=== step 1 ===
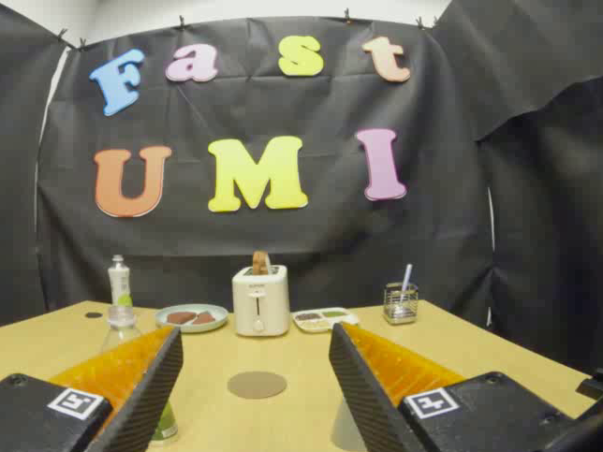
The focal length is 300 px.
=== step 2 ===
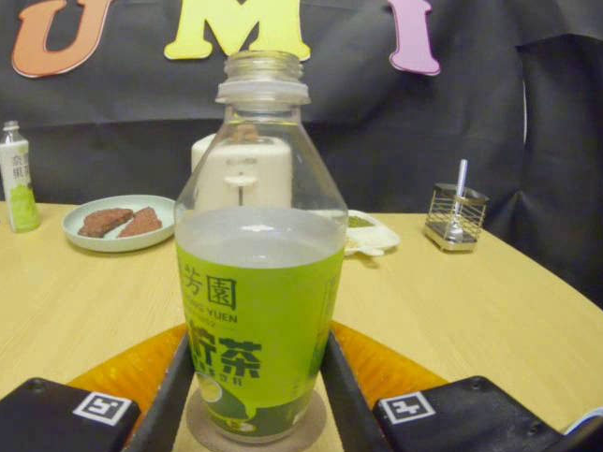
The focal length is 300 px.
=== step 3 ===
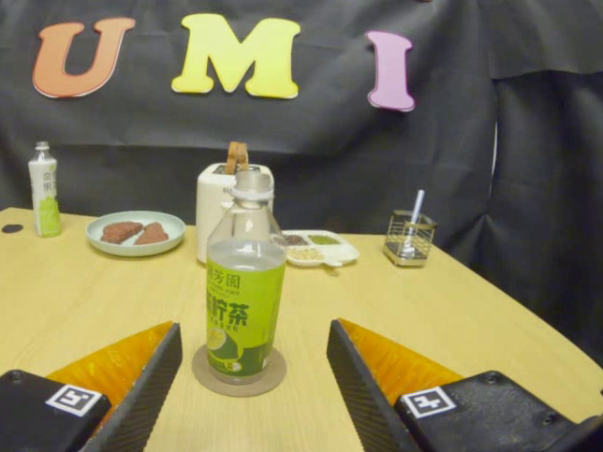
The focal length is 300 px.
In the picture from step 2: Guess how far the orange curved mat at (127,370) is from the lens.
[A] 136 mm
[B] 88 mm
[B] 88 mm
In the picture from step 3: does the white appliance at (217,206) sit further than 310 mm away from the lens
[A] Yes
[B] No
[A] Yes
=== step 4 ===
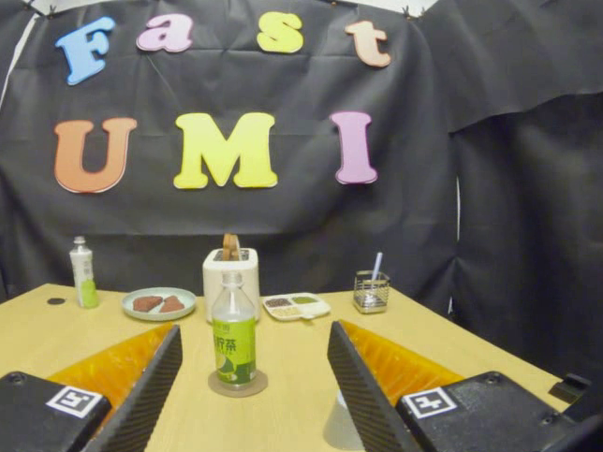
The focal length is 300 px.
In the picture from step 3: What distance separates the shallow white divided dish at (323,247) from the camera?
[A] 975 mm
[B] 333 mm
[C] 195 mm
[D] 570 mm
[D] 570 mm
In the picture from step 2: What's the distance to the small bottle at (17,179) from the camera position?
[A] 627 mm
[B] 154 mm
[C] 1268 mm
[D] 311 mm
[D] 311 mm
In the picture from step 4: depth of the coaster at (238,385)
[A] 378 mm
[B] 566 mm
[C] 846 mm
[A] 378 mm
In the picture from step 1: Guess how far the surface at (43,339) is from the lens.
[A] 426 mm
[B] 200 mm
[A] 426 mm
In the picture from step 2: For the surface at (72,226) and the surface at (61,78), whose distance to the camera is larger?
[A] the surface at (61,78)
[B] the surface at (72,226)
[A] the surface at (61,78)
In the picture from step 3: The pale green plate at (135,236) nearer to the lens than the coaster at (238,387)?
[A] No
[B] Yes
[A] No
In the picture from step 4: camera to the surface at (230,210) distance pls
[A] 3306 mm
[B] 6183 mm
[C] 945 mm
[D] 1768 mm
[C] 945 mm
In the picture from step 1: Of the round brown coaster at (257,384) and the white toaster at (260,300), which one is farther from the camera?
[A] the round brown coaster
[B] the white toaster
[B] the white toaster
